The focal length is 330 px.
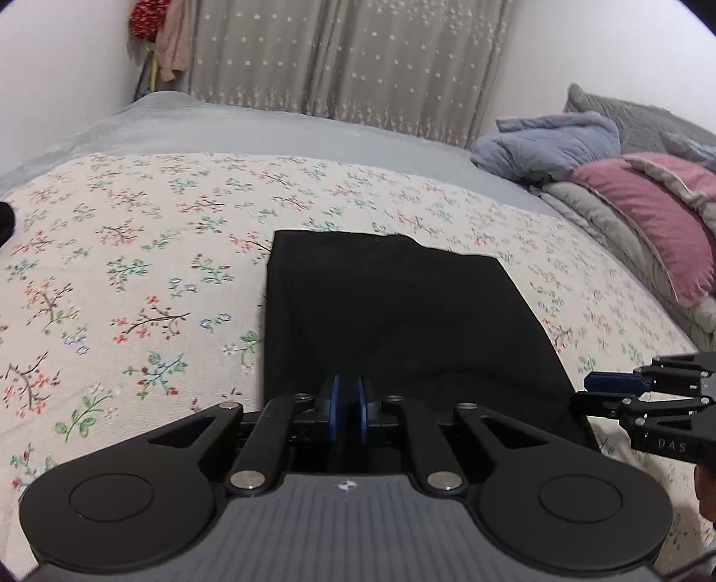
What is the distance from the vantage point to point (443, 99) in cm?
195.6

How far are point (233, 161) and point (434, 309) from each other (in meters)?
0.421

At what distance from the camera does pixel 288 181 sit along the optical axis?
445 millimetres

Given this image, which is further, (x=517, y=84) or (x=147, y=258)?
(x=517, y=84)

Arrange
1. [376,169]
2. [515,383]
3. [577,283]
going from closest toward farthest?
[515,383], [577,283], [376,169]

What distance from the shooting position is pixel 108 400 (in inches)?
5.63

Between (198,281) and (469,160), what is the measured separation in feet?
3.763

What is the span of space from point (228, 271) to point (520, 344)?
0.234 metres

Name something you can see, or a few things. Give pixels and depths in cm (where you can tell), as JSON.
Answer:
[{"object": "pink pillow", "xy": [658, 223]}, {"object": "plain grey cover", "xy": [251, 130]}, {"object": "bundled blue blanket", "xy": [550, 143], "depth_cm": 89.5}, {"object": "bed", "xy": [134, 278], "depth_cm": 22.5}]

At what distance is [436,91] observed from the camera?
6.282ft

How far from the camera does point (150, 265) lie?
0.241 meters

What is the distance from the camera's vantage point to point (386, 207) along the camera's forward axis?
17.28 inches

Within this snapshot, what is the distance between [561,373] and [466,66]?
8.068 feet

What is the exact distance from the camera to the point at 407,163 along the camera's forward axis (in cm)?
73.3

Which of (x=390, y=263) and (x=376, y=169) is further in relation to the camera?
(x=376, y=169)

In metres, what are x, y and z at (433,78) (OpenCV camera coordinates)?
(0.593, -1.586, 1.855)

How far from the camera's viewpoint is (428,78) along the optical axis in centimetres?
185.2

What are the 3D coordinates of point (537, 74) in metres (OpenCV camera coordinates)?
(1.218, -1.495, 1.486)
